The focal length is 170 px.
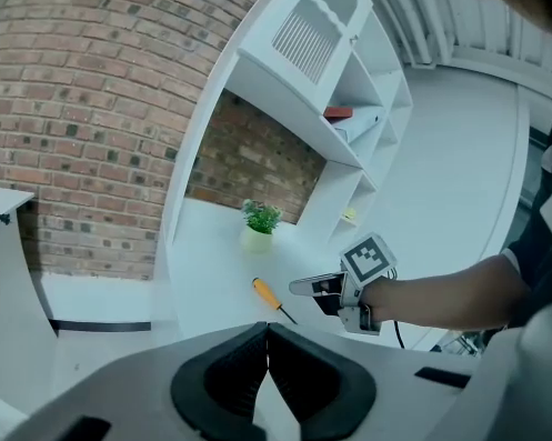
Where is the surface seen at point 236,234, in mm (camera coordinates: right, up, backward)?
(-165, -58, -677)

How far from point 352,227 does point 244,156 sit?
76.7 centimetres

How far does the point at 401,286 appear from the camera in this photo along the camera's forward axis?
0.707 feet

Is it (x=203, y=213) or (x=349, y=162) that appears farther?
(x=349, y=162)

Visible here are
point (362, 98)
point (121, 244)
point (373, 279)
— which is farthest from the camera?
point (362, 98)

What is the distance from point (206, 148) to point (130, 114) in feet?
1.018

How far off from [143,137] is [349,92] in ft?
2.994

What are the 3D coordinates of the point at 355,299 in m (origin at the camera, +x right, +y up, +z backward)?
(0.125, -0.119, -0.229)

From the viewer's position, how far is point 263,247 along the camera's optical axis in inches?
24.49

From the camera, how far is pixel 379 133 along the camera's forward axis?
737 millimetres

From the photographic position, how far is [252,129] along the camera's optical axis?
0.705 m

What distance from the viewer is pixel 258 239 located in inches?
23.54

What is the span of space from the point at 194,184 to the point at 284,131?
500mm

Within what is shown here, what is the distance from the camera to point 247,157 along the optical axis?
748mm

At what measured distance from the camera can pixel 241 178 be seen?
77.8 centimetres

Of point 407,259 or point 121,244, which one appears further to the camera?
point 407,259

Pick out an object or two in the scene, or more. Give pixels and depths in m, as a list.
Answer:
- screwdriver [266, 290]: 0.385 m

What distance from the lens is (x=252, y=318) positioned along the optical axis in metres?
0.304
